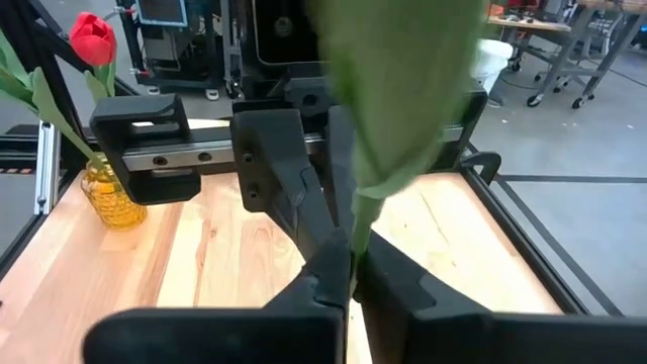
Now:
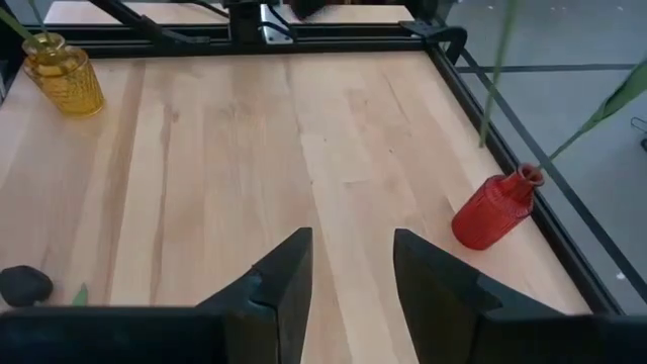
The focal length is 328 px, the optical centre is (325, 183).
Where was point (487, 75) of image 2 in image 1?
[509, 184]
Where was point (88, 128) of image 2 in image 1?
[126, 242]
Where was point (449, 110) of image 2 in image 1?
[492, 236]
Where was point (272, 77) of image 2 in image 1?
hidden
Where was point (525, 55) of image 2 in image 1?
[543, 165]
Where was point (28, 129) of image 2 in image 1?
[69, 241]
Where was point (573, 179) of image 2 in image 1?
[619, 299]
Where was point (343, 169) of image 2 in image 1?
hidden
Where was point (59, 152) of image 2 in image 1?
[92, 267]
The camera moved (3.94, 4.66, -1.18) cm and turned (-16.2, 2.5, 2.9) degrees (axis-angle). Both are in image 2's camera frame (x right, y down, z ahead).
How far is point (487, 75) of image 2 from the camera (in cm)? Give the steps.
In image 1: (509, 184)
Lens distortion: small
Without the rotation = (509, 184) rotated by (16.2, -2.5, -2.9) degrees = (496, 81)
Disparity in x = 496 - 487 = 9 px, too small to triangulate
Estimated depth ≈ 216.9 cm
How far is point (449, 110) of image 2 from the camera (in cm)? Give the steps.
In image 1: (492, 236)
Lens distortion: small
Without the rotation = (492, 236) rotated by (16.2, -2.5, -2.9) degrees = (474, 135)
Disparity in x = 474 - 449 = 25 px
Pixels from centre = 474 - 325 = 149 px
Depth = (focal length * move right - pixels from centre * move ahead) / disparity = (328 * 3.94 - 149 * (-1.18)) / 25 = (1292.32 - (-175.82)) / 25 = 1468.14 / 25 = 58.7 cm
